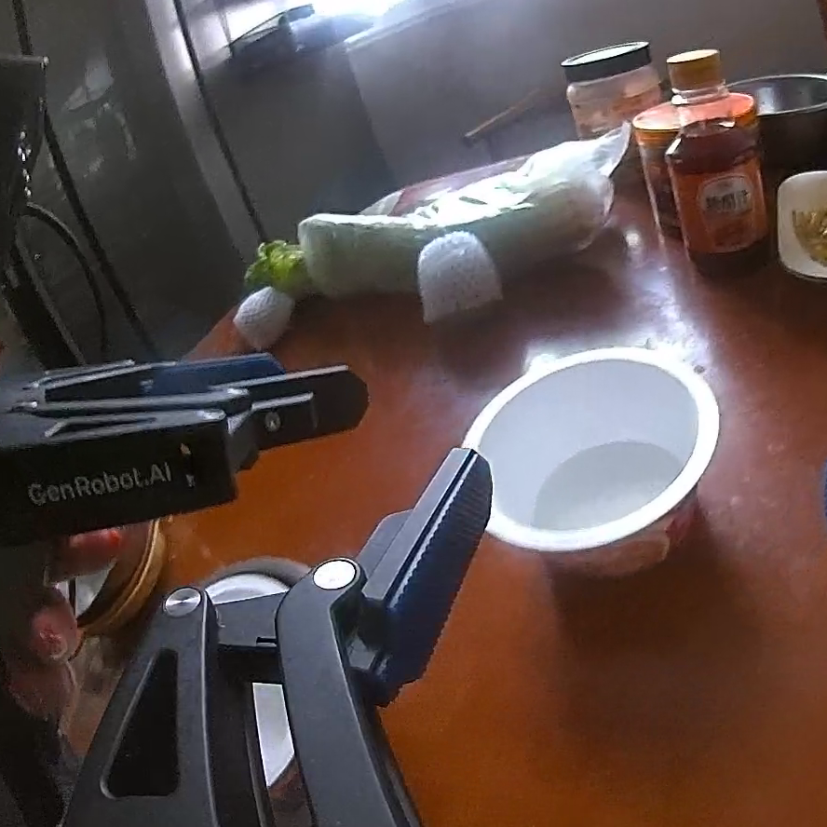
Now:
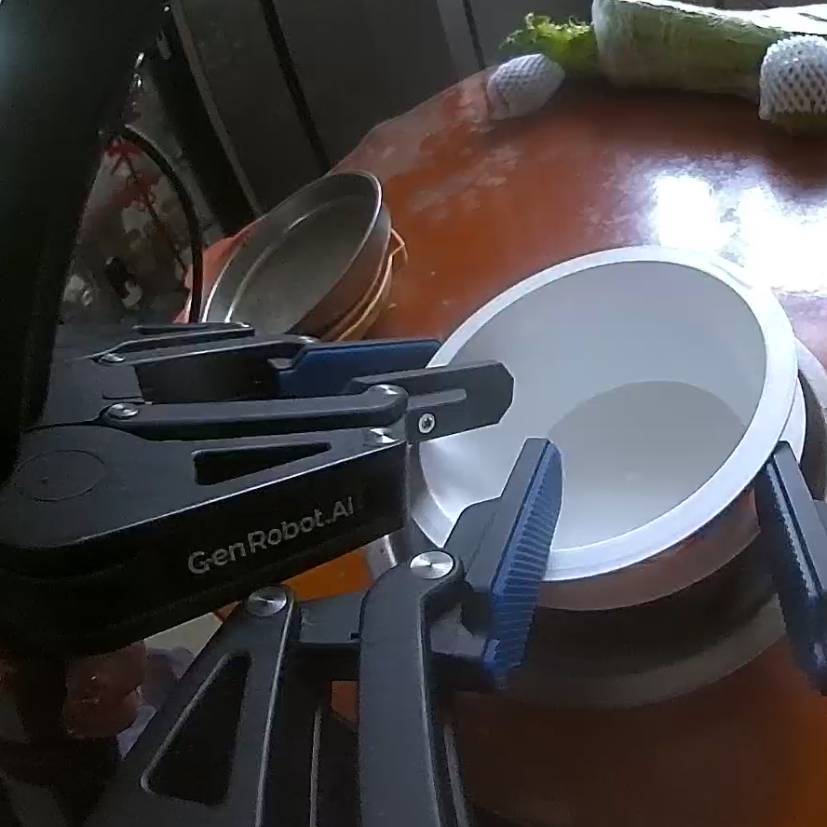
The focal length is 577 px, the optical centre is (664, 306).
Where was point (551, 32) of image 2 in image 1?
[278, 261]
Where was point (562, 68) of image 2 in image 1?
[289, 296]
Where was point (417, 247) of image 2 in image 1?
hidden
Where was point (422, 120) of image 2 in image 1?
[199, 356]
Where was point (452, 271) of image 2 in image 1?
[205, 520]
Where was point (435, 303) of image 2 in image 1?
[195, 551]
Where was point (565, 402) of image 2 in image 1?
hidden
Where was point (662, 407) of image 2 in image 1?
hidden
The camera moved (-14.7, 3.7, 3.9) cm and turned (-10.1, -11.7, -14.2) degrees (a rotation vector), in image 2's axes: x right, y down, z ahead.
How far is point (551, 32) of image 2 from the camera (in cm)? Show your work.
Match in image 1: (278, 261)
Lens distortion: too large to triangulate
Depth ≈ 49.0 cm
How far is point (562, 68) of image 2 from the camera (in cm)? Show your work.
Match in image 1: (289, 296)
Lens distortion: too large to triangulate
Depth ≈ 48.6 cm
